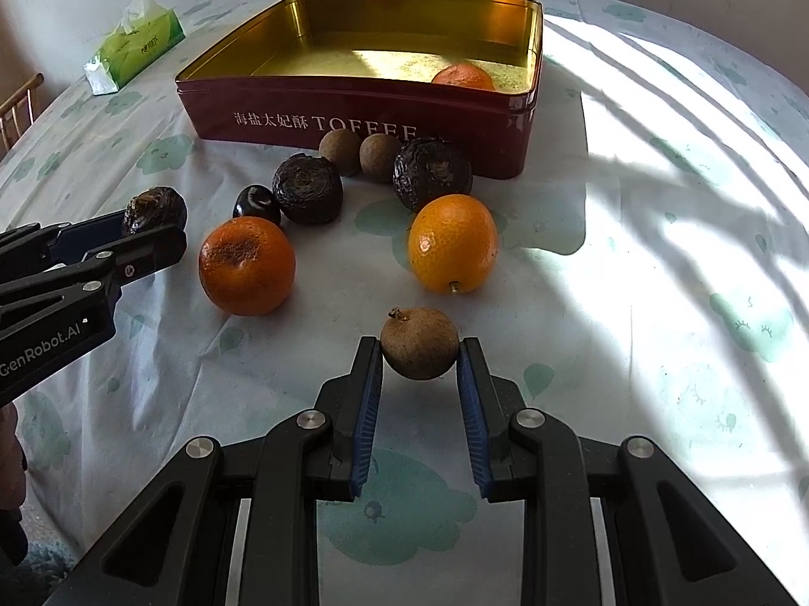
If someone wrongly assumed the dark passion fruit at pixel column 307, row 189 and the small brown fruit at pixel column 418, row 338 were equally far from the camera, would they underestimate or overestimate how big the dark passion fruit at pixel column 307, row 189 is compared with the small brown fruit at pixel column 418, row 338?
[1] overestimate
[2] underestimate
[2] underestimate
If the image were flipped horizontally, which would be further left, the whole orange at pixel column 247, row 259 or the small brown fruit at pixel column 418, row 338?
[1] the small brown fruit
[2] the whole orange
[1] the small brown fruit
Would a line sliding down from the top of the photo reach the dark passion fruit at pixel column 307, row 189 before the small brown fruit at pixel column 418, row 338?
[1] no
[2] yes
[2] yes
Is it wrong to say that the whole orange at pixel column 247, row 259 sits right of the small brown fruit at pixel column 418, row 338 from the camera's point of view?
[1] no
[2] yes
[2] yes
